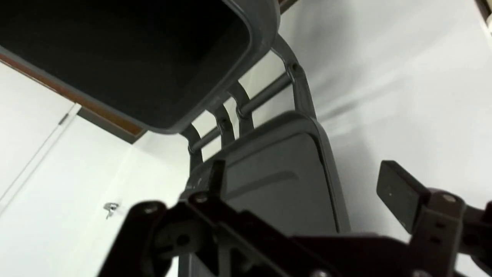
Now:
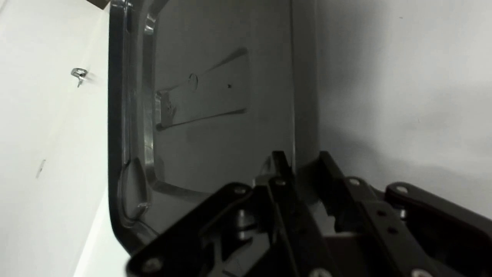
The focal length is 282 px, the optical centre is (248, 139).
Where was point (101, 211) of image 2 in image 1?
out of view
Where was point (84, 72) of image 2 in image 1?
[116, 206]
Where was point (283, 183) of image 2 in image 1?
on the gripper
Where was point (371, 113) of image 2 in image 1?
out of view
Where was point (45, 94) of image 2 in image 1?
[71, 224]
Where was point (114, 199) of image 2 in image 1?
out of view
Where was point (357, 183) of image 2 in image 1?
on the gripper
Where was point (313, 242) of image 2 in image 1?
on the gripper
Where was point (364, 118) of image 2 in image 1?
out of view
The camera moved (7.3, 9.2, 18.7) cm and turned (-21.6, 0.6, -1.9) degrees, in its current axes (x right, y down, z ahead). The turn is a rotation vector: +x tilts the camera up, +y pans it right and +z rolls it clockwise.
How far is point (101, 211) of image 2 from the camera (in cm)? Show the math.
Same point in image 1: out of view, so can't triangulate
Depth by eye ≈ 59.7 cm
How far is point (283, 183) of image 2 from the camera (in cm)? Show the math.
Same point in image 1: it moves with the camera, so can't triangulate
Depth by eye ≈ 12.6 cm
